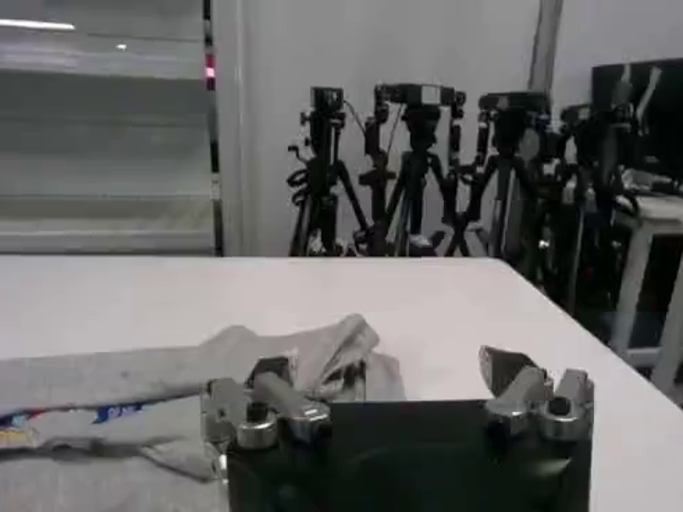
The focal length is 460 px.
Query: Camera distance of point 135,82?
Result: about 1.322 metres
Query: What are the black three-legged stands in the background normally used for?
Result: They are normally used to hold cameras or other equipment steady.
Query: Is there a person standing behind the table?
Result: No, nobody is there.
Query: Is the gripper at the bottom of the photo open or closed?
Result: The gripper is open, with its two fingers spread apart.
